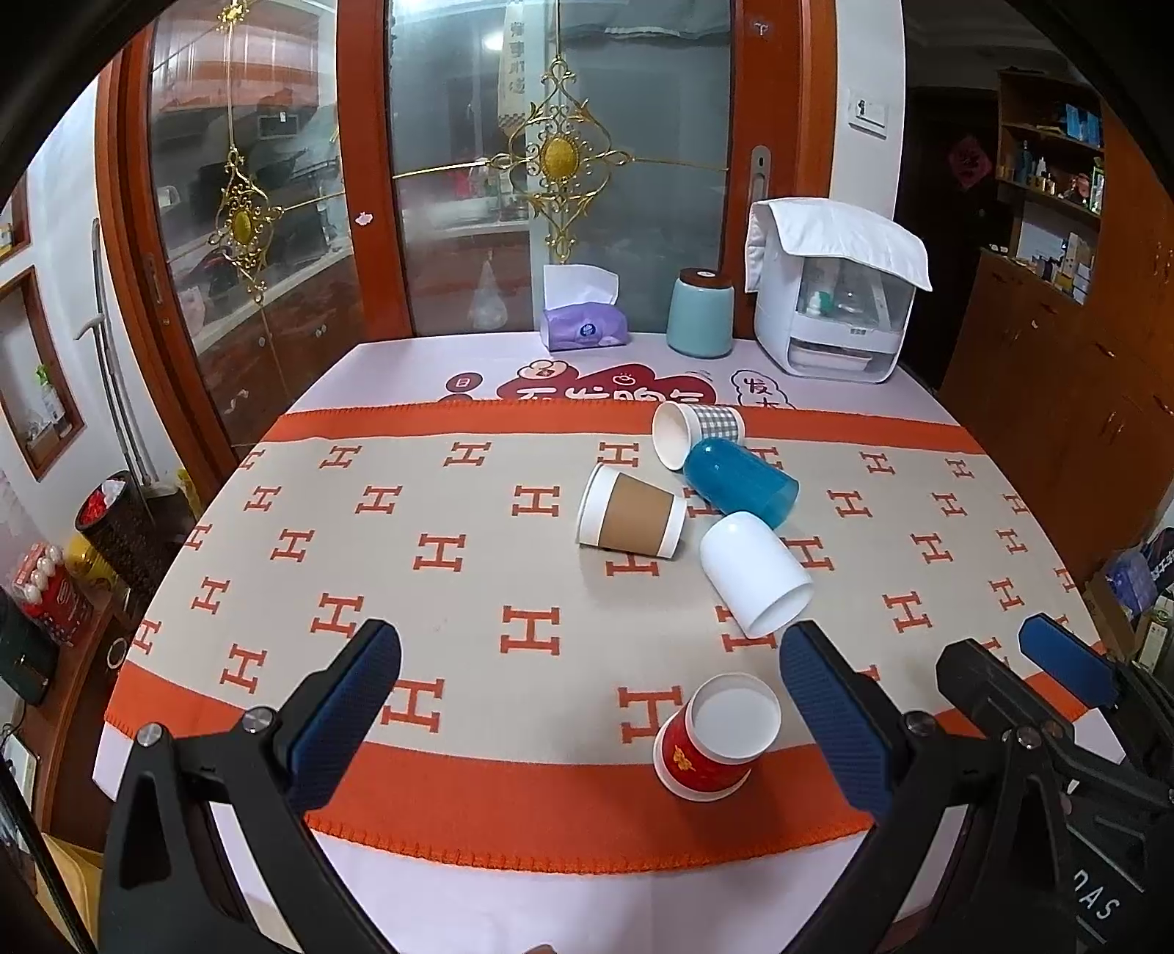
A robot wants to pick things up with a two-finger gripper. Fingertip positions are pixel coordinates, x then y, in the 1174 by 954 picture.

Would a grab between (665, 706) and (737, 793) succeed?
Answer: Yes

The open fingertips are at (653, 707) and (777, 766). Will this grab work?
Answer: Yes

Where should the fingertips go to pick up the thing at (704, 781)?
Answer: [[666, 700], [764, 776]]

